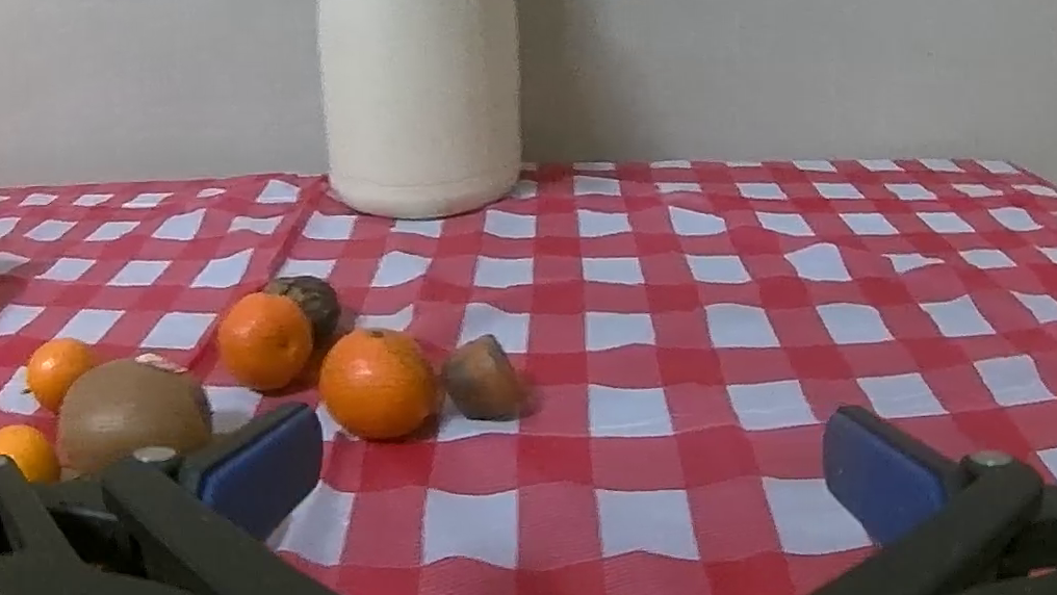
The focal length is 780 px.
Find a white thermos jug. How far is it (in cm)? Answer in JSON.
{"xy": [419, 74], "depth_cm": 43.8}
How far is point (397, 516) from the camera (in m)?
0.232
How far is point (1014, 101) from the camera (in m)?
0.595
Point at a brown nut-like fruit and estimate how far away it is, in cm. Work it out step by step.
Location: (483, 384)
Opposite edges: (459, 347), (505, 419)
Span in the image = √((505 - 459)² + (419 - 347)²) = 85 px
Physical span ≈ 3.1 cm
Distance from the camera = focal length × physical span / span in the image = 780 × 3.1 / 85 = 28.4 cm
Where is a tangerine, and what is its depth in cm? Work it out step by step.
Location: (379, 388)
Opposite edges: (347, 334), (406, 434)
Span in the image = √((406 - 347)² + (434 - 334)²) = 116 px
Physical span ≈ 4.2 cm
Distance from the camera = focal length × physical span / span in the image = 780 × 4.2 / 116 = 28.2 cm
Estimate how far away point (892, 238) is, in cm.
43.7
